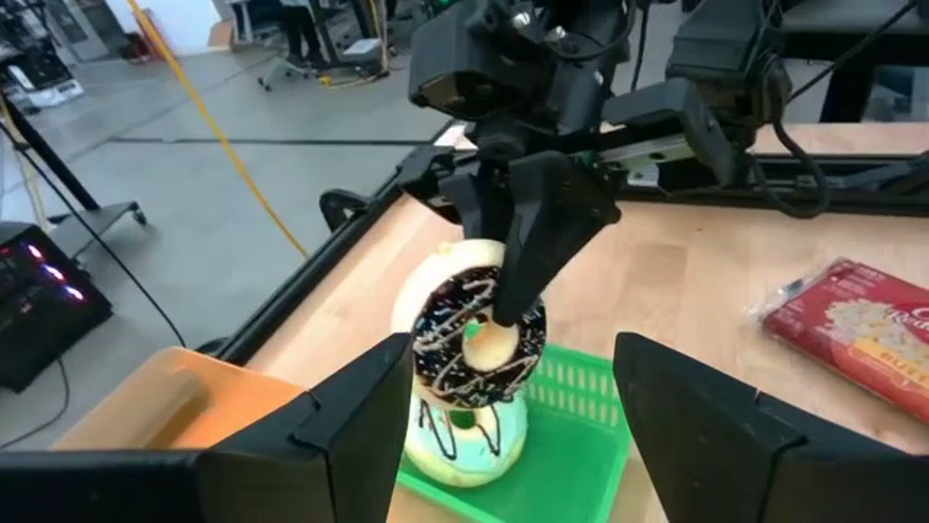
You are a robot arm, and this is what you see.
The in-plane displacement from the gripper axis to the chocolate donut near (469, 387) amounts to 0.01 meters to the left and 0.07 meters down.
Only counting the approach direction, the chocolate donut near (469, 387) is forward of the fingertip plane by 0.09 meters.
